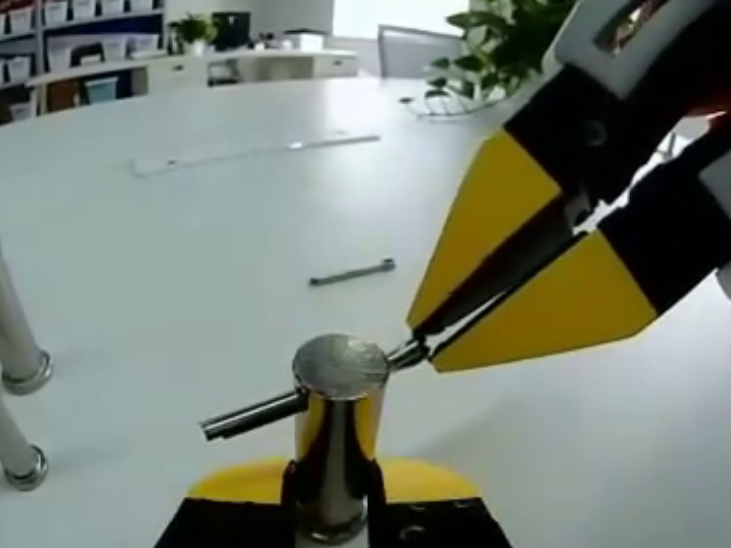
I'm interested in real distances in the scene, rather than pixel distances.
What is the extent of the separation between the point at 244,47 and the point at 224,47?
185 mm

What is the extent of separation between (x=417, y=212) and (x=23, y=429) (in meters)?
0.287

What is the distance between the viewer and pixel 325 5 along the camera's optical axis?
4007 mm

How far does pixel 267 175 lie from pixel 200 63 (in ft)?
8.750

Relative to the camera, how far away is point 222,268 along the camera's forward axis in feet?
0.753

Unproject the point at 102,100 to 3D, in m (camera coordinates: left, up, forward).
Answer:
(2.753, 1.872, 3.668)

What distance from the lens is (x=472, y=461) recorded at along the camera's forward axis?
0.138 metres

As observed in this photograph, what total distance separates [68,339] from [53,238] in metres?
0.125

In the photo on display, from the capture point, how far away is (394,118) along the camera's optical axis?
2.138ft

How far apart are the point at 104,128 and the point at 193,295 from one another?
1.675ft

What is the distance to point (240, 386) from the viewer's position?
0.158m

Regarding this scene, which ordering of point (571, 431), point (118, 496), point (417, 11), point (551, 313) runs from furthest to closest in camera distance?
point (417, 11)
point (571, 431)
point (118, 496)
point (551, 313)

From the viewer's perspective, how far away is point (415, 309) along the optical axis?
0.097 meters

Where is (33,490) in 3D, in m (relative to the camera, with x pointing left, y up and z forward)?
(0.109, -0.074, 0.098)

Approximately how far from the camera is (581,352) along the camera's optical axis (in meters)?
0.195

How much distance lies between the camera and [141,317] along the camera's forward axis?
0.609 feet

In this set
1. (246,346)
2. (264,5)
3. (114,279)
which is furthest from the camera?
(264,5)

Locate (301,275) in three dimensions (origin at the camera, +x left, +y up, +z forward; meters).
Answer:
(0.035, -0.001, 0.233)

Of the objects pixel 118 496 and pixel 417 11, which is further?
pixel 417 11

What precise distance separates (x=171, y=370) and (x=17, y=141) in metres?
0.642

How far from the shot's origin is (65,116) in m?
0.661

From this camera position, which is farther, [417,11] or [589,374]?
[417,11]

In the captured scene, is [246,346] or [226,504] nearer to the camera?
[226,504]
